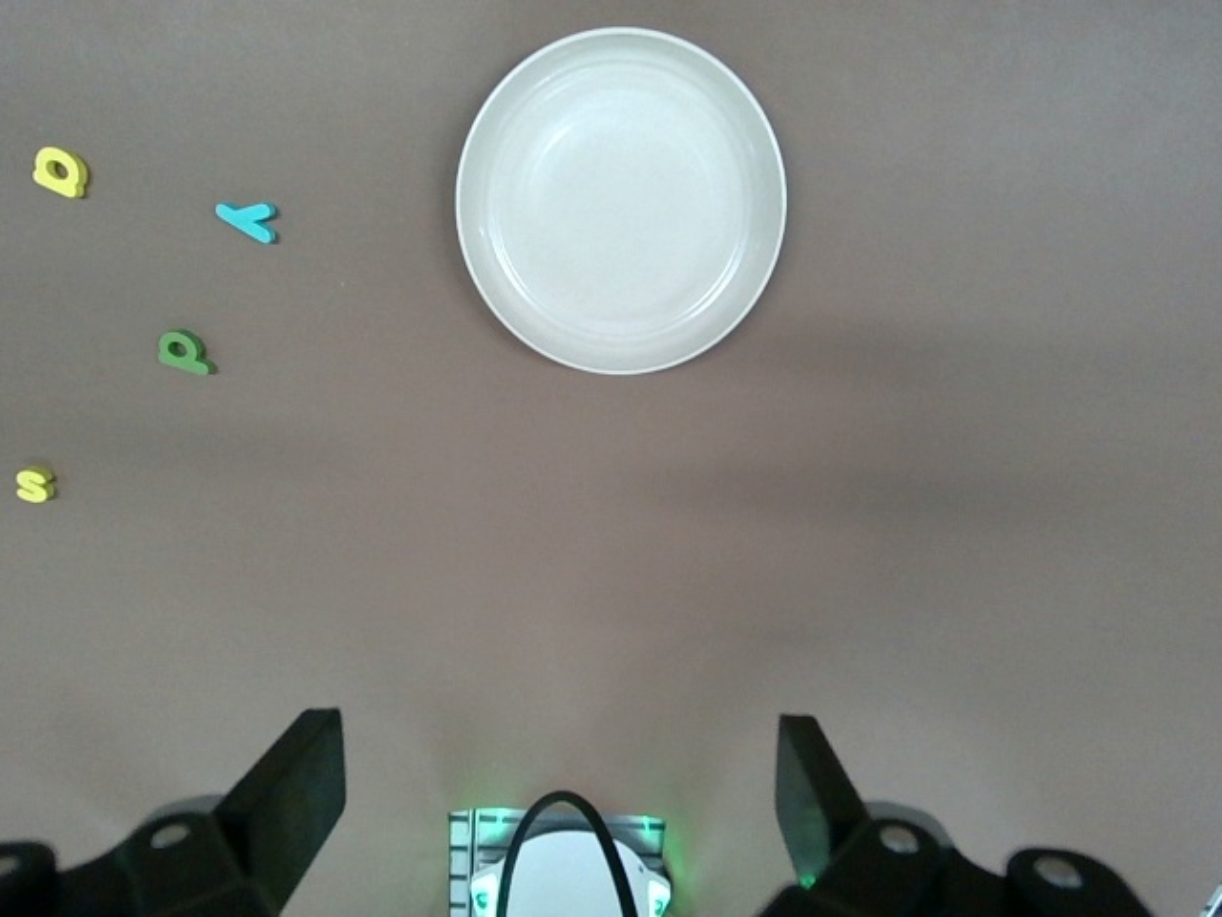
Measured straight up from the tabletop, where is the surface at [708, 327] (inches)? 0.6
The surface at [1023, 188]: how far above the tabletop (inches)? 0.0
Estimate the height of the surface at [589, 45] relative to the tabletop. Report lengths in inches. 0.7
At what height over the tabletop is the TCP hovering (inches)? 14.2
